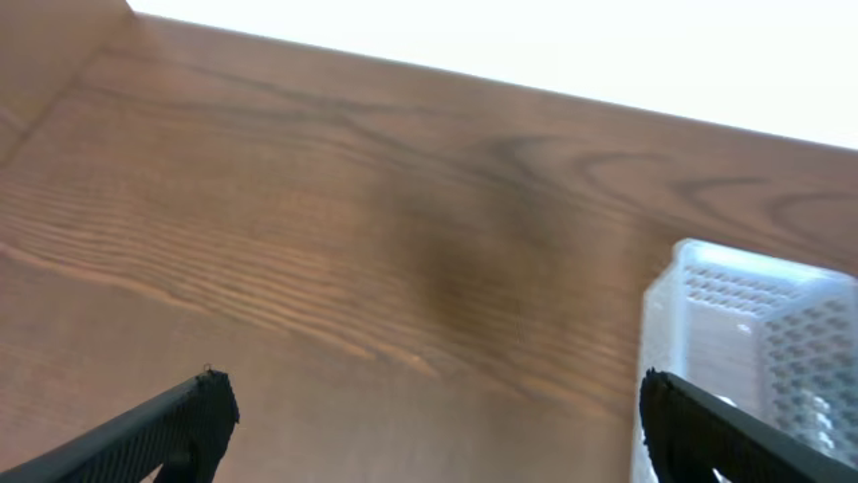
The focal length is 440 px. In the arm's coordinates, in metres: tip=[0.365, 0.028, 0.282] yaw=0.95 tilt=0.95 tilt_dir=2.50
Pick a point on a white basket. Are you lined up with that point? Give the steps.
White basket: pixel (748, 329)
Where the gripper would land, going straight down: (420, 454)
Offset right in the picture ≈ 0.297 m
Offset up in the picture ≈ 0.104 m
Picture right, in the arm's axes = (cos(yaw), sin(yaw)) = (cos(0.95), sin(0.95)) = (0.582, 0.813)
Picture up, in the arm's axes = (-sin(yaw), cos(yaw)) = (-0.813, 0.582)
Move = offset right × picture right + offset up × picture up = 0.297 × (0.582, 0.813) + 0.104 × (-0.813, 0.582) = (0.088, 0.302) m
Goal = tip + move = (0.365, 0.028) + (0.088, 0.302) = (0.453, 0.330) m
Distance to move = √(0.088² + 0.302²) = 0.315 m
Lined up (within 0.02 m)? 0.315 ≥ 0.02, so no
